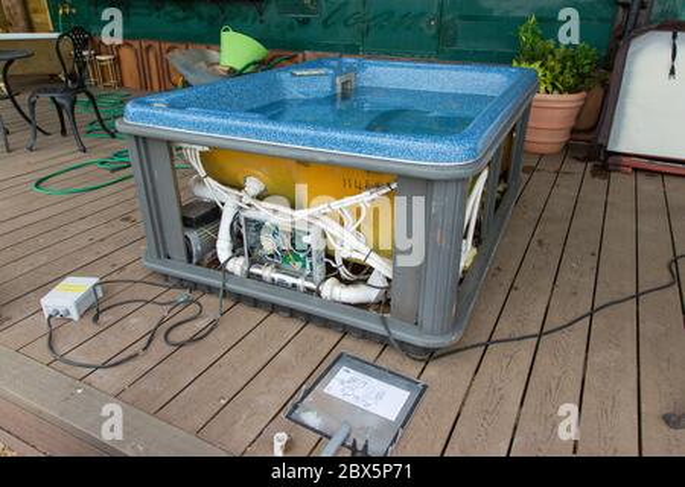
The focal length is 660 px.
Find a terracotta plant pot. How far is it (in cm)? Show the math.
Position in the image: (551, 122)
Edge pixels: (532, 151), (574, 93)
Size in the image = sqrt((574 - 532)^2 + (151 - 93)^2) = 72 px
Physical size: about 50.8 cm
Depth = focal length * physical size / size in the image = 660 * 50.8 / 72 = 465.7 cm
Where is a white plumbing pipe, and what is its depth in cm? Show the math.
Position in the image: (355, 291)
Edge pixels: (321, 292), (387, 286)
Size in the image = sqrt((387 - 321)^2 + (292 - 286)^2) = 66 px
Physical size: about 26.7 cm
Depth = focal length * physical size / size in the image = 660 * 26.7 / 66 = 267.0 cm
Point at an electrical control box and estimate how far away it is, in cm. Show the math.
Position in the image: (285, 247)
Edge pixels: (242, 225), (324, 265)
Size in the image = sqrt((324 - 242)^2 + (265 - 225)^2) = 91 px
Physical size: about 39.2 cm
Depth = focal length * physical size / size in the image = 660 * 39.2 / 91 = 284.3 cm
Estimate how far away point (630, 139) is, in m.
4.355
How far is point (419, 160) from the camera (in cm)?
224.1
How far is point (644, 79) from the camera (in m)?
4.201
